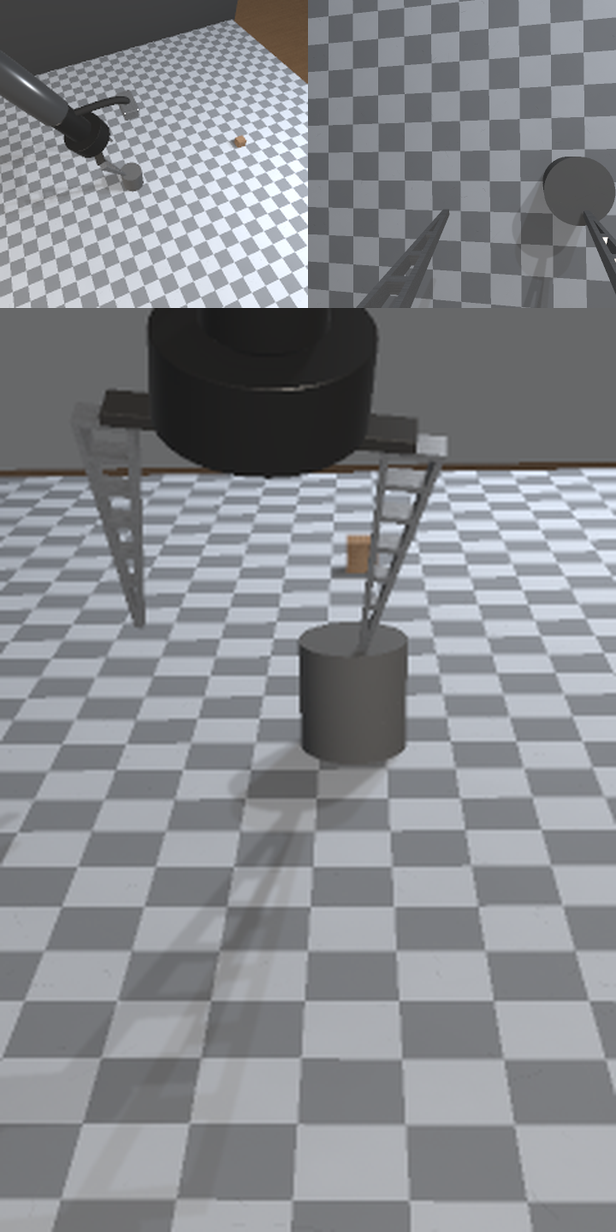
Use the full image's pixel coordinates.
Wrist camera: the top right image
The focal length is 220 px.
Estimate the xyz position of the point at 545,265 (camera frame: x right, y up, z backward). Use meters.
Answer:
(0.080, -0.105, -0.190)

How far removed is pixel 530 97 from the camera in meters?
0.196

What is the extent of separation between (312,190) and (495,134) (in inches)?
8.40

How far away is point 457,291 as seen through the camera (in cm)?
22.1

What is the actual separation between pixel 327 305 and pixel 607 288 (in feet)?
0.960

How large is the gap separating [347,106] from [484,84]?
15.2 centimetres

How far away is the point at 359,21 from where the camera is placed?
0.860 feet

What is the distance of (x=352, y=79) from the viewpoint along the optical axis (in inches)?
10.42

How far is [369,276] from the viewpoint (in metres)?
0.256

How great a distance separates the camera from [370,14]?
0.258 meters

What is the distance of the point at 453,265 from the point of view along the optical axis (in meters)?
0.222

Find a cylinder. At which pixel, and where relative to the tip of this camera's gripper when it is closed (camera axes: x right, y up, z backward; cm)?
(577, 189), offset (4.3, 1.6, 0.9)

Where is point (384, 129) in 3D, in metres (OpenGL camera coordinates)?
(-0.076, 0.026, -0.251)

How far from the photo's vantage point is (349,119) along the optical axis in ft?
0.871
